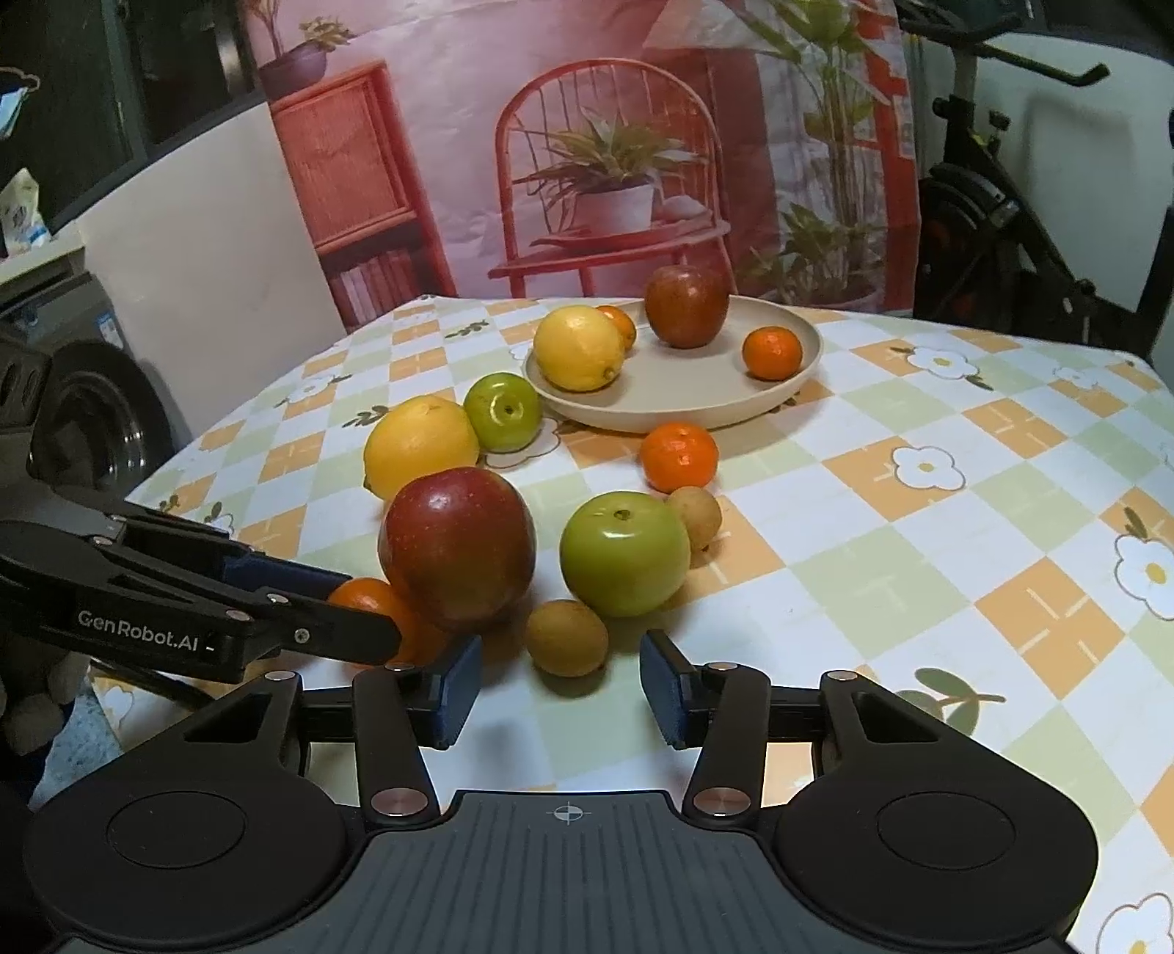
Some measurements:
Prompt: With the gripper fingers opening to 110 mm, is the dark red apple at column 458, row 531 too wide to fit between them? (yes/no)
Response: No

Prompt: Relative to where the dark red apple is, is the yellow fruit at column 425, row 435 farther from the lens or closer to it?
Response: Farther

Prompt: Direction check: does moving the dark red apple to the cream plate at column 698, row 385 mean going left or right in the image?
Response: Right

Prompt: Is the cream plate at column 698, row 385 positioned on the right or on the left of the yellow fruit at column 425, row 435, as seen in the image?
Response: Right

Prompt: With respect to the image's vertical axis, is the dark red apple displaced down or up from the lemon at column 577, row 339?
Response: Down

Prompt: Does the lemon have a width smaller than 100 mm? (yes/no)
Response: Yes

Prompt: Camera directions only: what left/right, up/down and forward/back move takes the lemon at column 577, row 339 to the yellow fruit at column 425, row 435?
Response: Left: 75 mm, down: 67 mm, back: 59 mm

